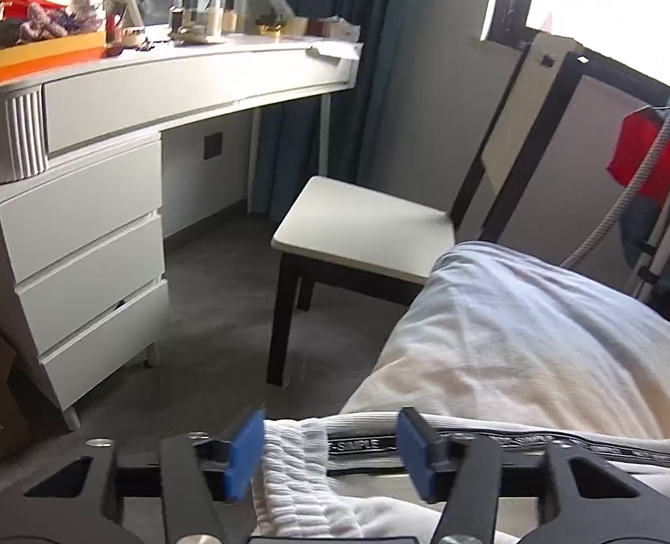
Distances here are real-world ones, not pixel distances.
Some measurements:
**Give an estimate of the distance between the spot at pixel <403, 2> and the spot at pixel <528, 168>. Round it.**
Straight line: 97 centimetres.

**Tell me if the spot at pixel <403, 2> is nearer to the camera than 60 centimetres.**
No

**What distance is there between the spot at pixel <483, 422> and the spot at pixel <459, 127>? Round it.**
Somewhere around 142 centimetres.

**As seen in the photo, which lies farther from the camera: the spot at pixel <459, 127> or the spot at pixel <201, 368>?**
The spot at pixel <459, 127> is further away.

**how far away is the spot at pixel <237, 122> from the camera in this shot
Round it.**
It's 162 centimetres away.

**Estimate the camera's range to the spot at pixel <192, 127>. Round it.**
Somewhere near 143 centimetres.

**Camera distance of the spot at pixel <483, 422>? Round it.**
About 28 centimetres from the camera.

